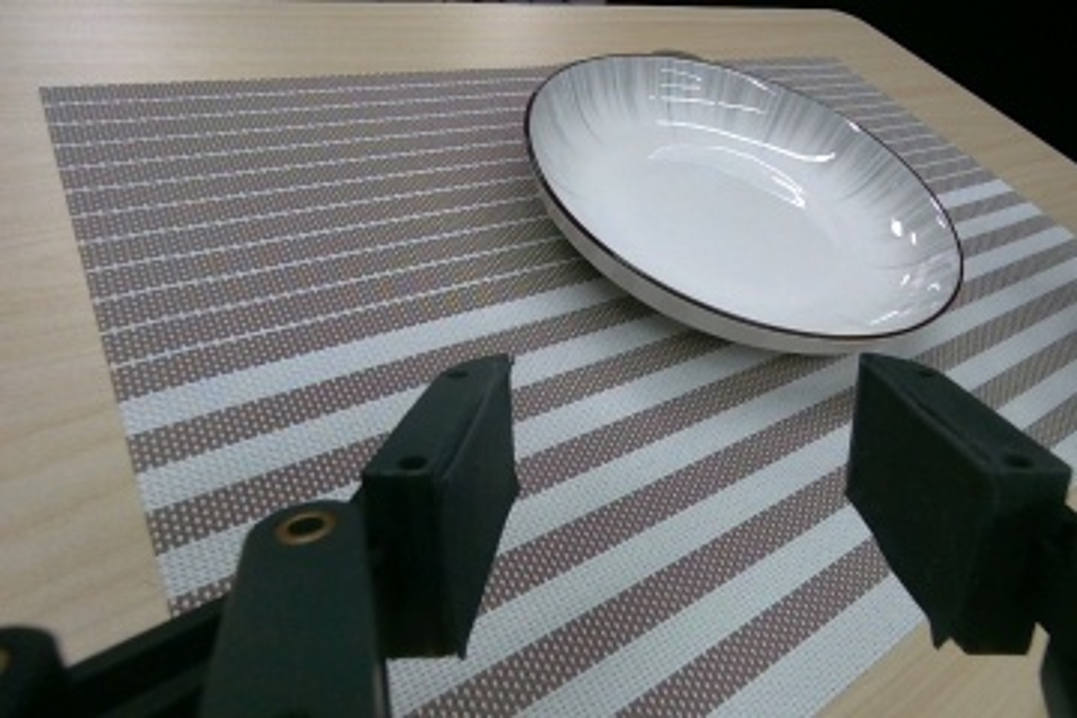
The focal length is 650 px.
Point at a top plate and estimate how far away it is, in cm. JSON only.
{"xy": [734, 201], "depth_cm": 29.5}
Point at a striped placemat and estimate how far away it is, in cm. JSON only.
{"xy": [324, 246], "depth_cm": 21.5}
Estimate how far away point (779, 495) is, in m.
0.197
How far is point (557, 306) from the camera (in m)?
0.226
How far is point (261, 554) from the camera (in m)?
0.061
